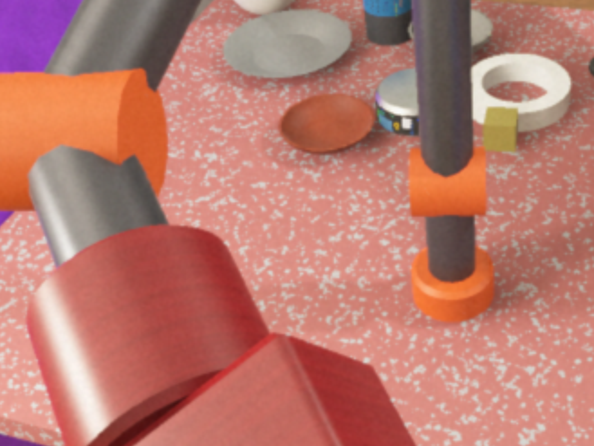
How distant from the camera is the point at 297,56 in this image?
3.495 ft

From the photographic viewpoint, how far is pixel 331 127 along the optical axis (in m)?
0.952

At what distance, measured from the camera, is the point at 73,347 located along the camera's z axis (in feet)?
0.891

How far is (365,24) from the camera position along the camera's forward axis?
107.6 centimetres

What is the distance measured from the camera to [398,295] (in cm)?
76.8

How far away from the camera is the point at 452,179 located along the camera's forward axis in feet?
2.133

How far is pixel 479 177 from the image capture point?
64.6 cm
